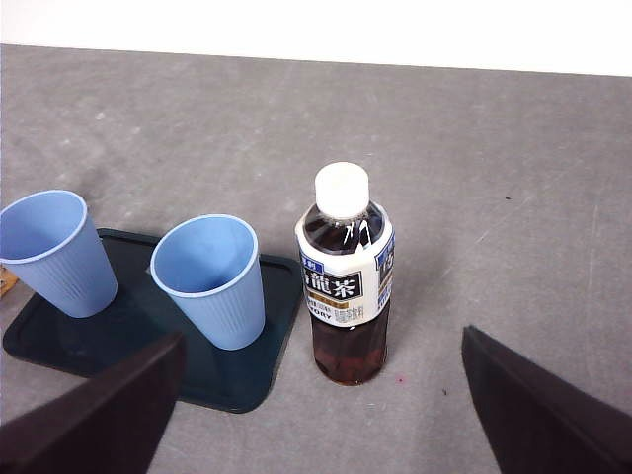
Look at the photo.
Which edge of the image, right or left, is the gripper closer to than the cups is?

right

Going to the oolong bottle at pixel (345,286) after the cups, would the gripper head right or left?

right

